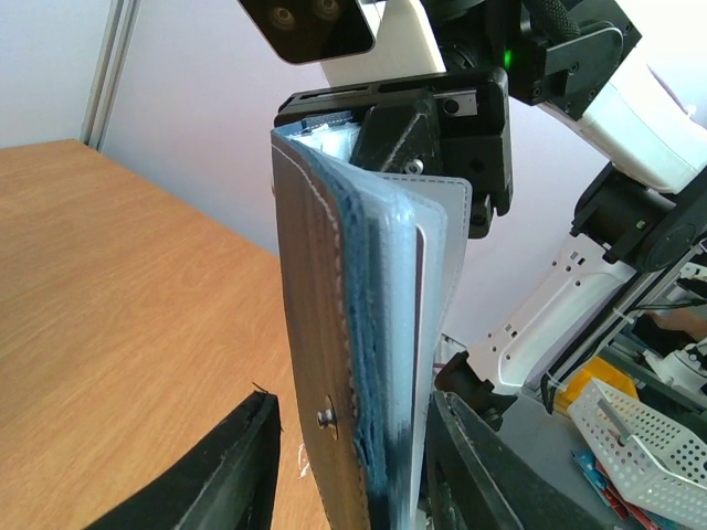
Give the horizontal offset in the image from the fingertips to the card holder near (x=379, y=295). Reply in plain English.
The side-to-side move that centers the gripper on the card holder near (x=379, y=295) is 4 millimeters to the right.
Give the depth of the card holder near (x=379, y=295) relative to the camera. Reply in plain English.
From the viewpoint of this photo, the card holder near (x=379, y=295) is 67 millimeters away.
In this wrist-cam shot, should you move up or down to point straight at the card holder near (x=379, y=295)? Reply in plain English.
To be aimed dead at the card holder near (x=379, y=295), I should move in my camera view up.
